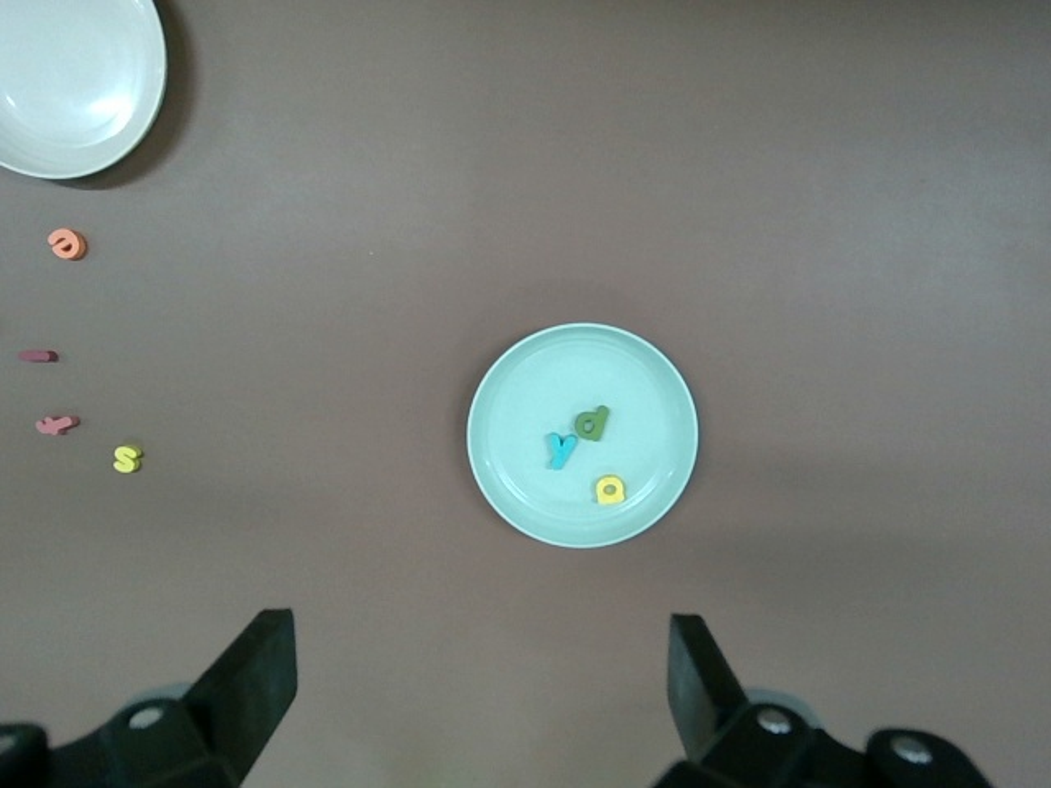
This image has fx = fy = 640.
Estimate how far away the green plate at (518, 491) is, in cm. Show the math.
Real size ≈ 19.9 cm
Opposite edges: (467, 435), (698, 435)
Size in the image = 698 - 467 = 231 px
Depth = focal length × real size / size in the image = 640 × 19.9 / 231 = 55.1 cm
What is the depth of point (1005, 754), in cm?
60.6
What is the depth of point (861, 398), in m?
0.558
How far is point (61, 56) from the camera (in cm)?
52.4
